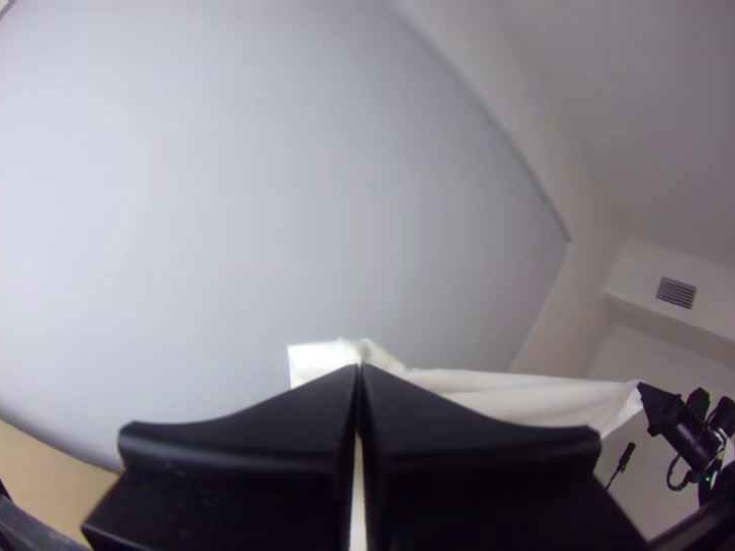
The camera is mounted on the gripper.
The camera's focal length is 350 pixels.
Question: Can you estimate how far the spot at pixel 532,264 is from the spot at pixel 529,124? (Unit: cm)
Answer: approx. 49.1 cm

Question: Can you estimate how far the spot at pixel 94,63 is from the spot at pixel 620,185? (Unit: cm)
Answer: approx. 185.2 cm

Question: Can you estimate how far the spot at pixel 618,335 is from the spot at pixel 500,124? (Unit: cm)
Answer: approx. 161.2 cm

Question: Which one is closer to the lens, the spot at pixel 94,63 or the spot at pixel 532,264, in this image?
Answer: the spot at pixel 94,63

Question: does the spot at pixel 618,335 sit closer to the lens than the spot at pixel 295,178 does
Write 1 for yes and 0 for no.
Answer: 0

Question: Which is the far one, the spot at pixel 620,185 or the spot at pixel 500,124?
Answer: the spot at pixel 620,185

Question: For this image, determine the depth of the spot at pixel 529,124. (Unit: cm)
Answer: approx. 103.7 cm

